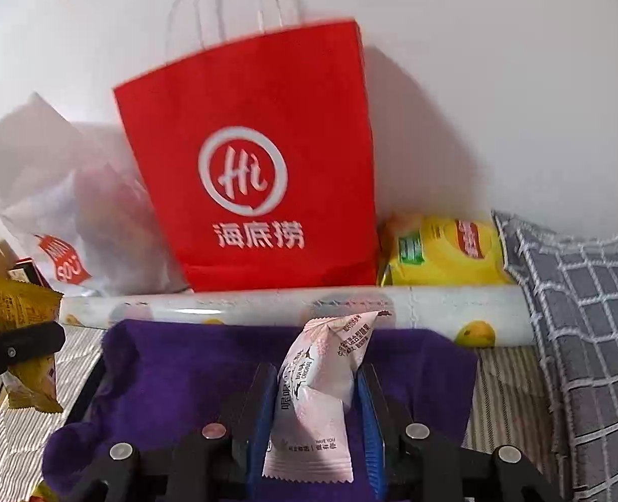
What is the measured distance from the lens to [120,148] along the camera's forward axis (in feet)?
1.17

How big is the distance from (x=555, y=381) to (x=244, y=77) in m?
0.34

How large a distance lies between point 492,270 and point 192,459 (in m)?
0.33

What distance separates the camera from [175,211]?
0.992 feet

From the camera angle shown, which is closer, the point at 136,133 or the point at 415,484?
the point at 415,484

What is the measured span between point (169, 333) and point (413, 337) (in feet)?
0.78

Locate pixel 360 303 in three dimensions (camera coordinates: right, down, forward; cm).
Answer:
(4.5, 4.6, 26.5)

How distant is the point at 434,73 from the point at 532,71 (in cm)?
11.8

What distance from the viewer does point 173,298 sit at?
30.7 centimetres

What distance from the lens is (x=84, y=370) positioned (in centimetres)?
29.2

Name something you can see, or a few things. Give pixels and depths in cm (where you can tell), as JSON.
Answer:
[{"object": "yellow pouch", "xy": [440, 249], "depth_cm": 31.0}, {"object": "purple cloth", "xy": [168, 385], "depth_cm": 26.1}, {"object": "checked cushion", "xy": [612, 335]}, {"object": "pink packet", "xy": [317, 400], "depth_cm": 9.6}, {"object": "printed roll", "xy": [435, 304], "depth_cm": 25.4}]

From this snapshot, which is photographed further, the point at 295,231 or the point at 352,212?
the point at 295,231

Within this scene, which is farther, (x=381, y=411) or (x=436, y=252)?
(x=436, y=252)

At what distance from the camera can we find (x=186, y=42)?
276mm

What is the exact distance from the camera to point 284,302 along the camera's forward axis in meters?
0.28

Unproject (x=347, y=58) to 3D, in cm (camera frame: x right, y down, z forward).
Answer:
(2.5, -13.6, 18.6)

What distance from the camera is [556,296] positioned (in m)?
0.19

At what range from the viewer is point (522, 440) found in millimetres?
170
